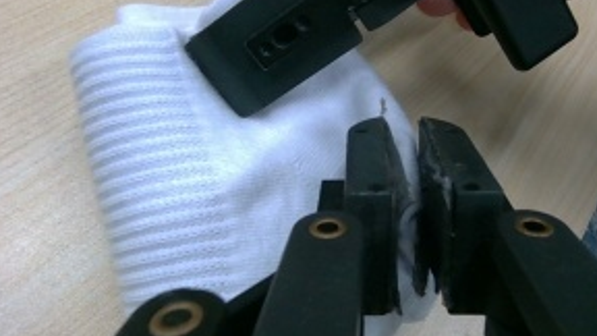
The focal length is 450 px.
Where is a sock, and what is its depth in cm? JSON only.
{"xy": [166, 156], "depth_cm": 10.9}
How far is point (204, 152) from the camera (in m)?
0.113
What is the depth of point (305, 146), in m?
0.113
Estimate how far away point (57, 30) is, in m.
0.132
